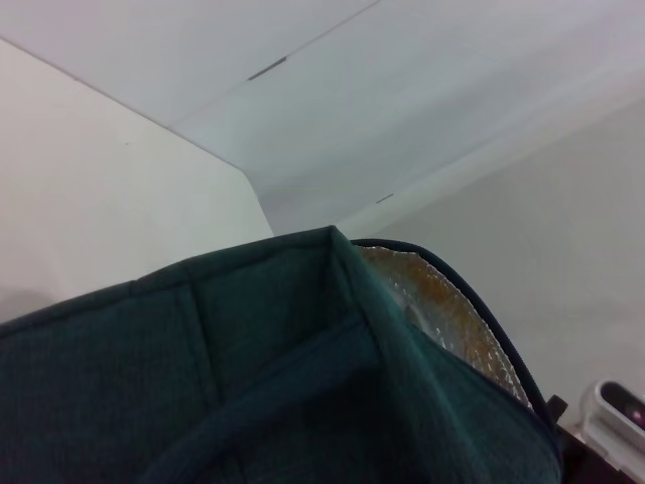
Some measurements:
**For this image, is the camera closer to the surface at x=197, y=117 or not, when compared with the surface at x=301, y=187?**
yes

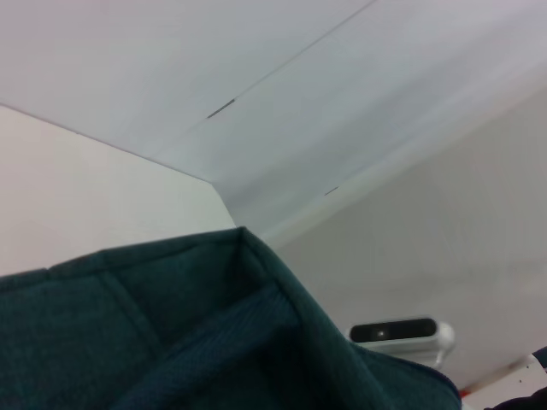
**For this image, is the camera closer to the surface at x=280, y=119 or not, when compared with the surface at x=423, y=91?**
yes

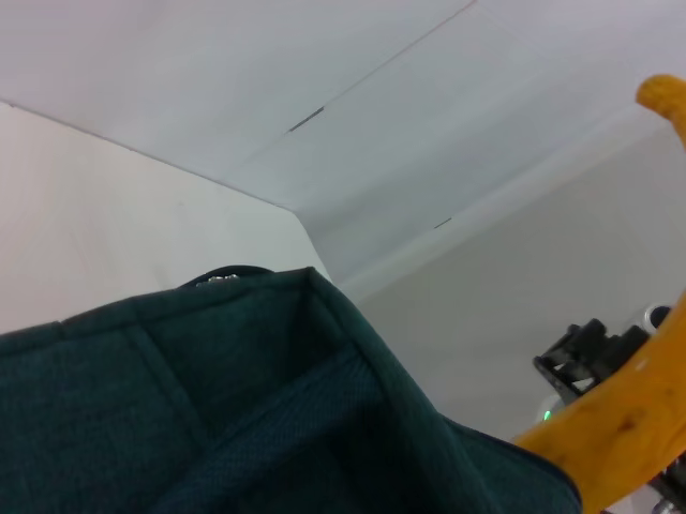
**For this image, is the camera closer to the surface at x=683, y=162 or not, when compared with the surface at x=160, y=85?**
no

